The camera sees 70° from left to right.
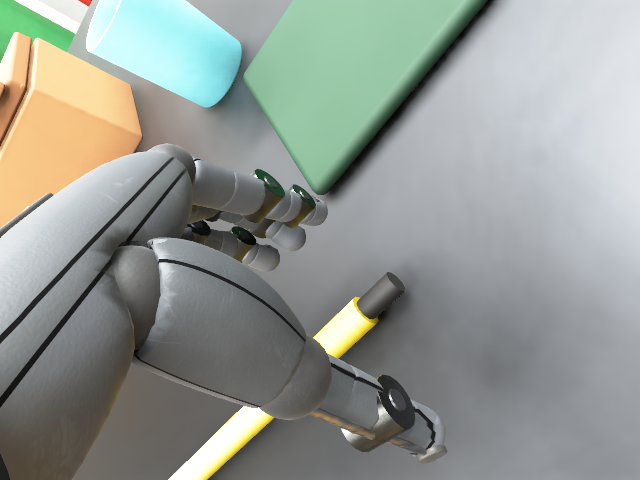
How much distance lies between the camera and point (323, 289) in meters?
0.216

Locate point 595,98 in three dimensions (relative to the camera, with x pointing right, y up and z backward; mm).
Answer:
(92, 47, -151)

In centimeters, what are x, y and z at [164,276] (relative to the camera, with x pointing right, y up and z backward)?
(-2.6, -0.6, -7.7)

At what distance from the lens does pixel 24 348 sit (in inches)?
2.26

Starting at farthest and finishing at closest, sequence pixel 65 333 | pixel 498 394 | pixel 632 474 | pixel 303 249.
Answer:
1. pixel 303 249
2. pixel 498 394
3. pixel 632 474
4. pixel 65 333

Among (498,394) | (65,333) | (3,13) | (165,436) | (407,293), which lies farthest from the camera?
(3,13)

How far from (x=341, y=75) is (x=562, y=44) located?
105mm

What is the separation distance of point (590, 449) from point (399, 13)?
0.193 m

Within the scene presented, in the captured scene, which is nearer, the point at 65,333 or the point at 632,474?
the point at 65,333

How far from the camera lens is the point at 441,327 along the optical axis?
0.167m

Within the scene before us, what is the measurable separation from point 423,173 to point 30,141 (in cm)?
37.8

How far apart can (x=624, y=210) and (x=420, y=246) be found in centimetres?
7.0

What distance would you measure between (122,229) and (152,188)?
16 millimetres

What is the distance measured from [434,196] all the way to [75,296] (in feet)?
0.484

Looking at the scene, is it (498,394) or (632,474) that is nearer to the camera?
(632,474)

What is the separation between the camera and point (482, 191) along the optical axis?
0.171 m

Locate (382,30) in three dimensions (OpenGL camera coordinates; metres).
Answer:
(0.031, 0.102, -0.222)

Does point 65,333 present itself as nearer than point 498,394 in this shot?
Yes

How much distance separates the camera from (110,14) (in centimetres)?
33.1

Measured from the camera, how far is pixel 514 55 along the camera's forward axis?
17.7 centimetres

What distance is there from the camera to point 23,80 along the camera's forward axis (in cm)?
38.8

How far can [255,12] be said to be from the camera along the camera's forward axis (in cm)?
34.9

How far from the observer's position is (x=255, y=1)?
0.355 m
